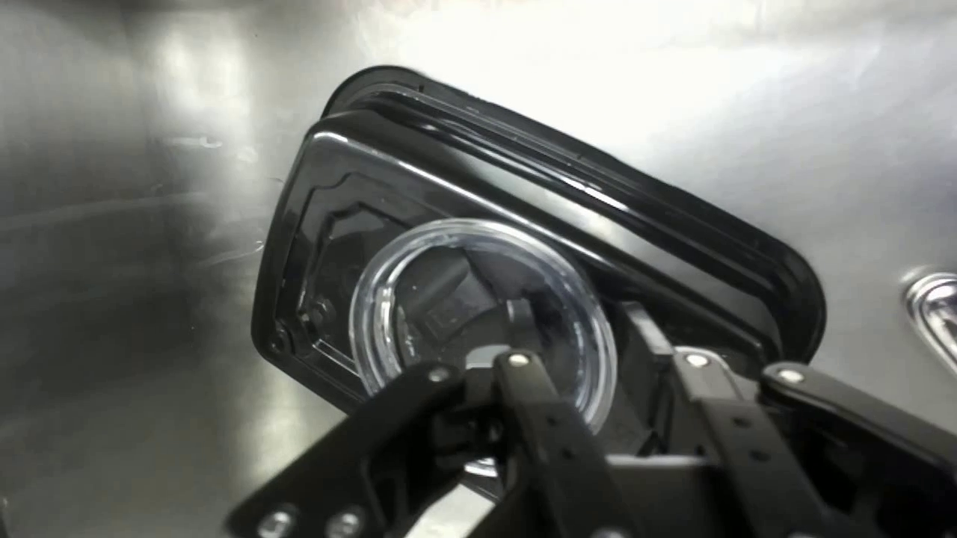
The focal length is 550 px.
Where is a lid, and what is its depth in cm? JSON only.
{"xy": [469, 292], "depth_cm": 18.9}
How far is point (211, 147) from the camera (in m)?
0.256
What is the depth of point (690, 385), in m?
0.117
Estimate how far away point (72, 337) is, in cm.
22.4
